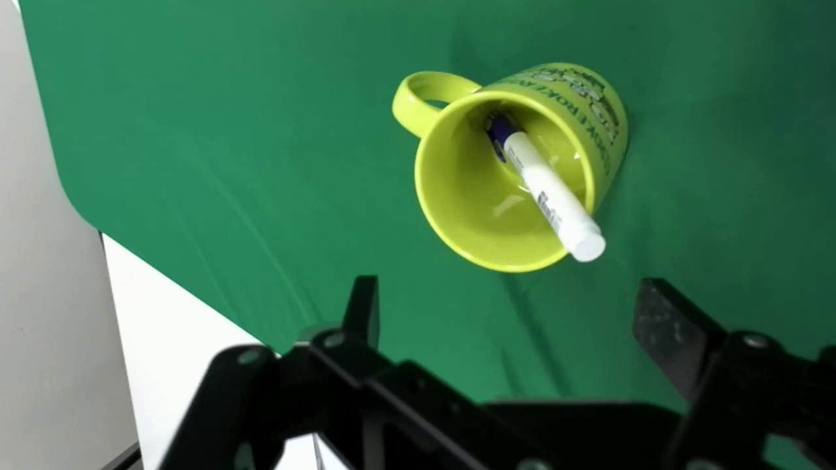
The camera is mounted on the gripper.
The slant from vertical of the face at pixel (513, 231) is 8°.
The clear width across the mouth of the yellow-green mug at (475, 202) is 8.1 centimetres.
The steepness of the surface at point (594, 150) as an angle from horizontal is 88°.
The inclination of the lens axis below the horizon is 50°.
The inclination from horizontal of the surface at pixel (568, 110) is 88°.
